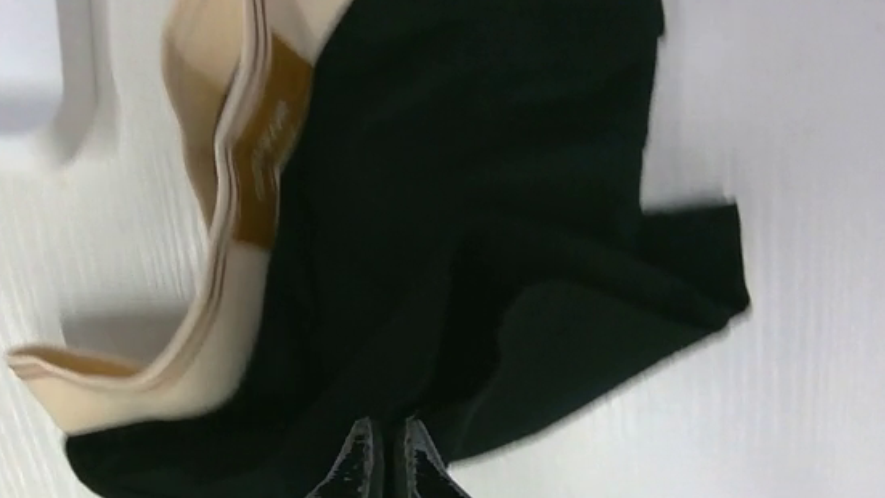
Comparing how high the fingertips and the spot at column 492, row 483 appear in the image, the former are higher.
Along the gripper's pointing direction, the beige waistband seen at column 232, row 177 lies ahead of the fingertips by 7 centimetres.
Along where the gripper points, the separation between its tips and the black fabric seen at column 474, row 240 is 7 centimetres.
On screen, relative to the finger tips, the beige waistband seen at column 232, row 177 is higher.
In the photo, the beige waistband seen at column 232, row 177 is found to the left of the gripper.
